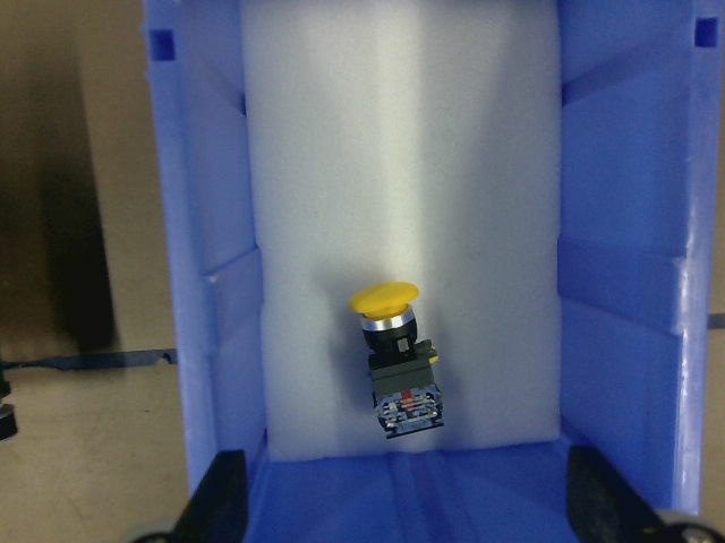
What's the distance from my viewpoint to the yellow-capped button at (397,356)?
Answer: 27.7 cm
